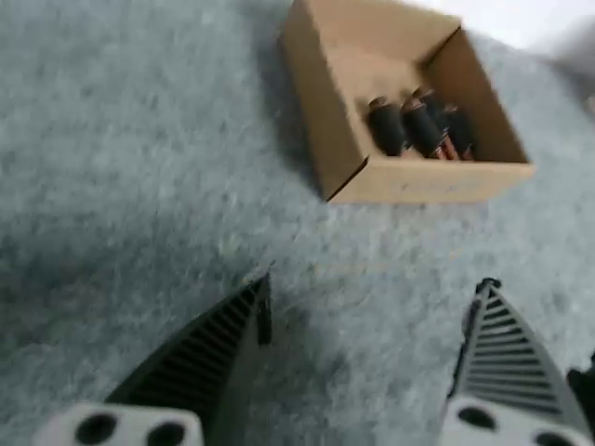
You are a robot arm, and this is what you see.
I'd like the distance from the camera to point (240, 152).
About 26.4 cm
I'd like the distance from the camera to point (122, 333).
About 19.1 cm
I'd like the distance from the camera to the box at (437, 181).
About 27.3 cm
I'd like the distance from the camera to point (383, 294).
About 25.8 cm
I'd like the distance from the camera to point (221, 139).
About 26.3 cm
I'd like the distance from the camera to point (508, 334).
About 10.2 cm
